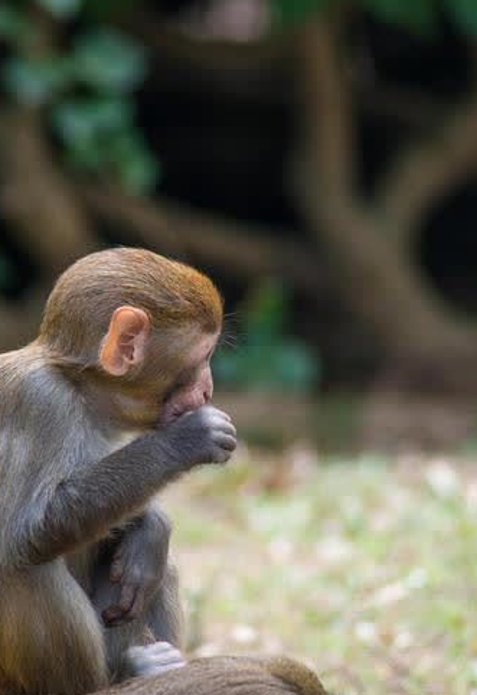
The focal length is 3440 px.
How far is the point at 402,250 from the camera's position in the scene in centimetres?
1828

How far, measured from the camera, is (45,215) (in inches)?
646

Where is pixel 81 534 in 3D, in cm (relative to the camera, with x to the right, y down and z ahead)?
(-30, 36, 655)

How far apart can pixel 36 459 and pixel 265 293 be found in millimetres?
10160

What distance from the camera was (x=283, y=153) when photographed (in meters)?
20.4

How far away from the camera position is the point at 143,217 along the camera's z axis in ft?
56.8

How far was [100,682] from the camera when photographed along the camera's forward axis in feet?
21.8

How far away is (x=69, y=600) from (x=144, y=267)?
102 centimetres

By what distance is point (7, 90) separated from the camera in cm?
1687

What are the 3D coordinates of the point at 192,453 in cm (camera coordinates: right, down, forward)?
(-9, 21, 678)

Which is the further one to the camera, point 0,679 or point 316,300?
point 316,300

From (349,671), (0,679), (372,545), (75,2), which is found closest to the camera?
(0,679)

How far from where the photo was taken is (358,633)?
10.5m

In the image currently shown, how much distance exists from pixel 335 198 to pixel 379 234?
1.02 feet

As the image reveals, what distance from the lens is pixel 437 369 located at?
58.9 feet

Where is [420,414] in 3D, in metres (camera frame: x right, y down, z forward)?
(0.89, 0.33, 16.93)

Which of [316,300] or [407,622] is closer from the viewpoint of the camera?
[407,622]

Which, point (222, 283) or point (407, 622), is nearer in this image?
point (407, 622)

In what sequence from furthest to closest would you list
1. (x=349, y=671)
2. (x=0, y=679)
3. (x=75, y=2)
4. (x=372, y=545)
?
(x=75, y=2), (x=372, y=545), (x=349, y=671), (x=0, y=679)

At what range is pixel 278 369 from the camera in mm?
16885

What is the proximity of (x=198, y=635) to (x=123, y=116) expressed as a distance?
576 cm

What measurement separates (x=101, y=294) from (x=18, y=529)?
2.64ft

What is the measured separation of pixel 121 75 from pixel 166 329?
812 centimetres
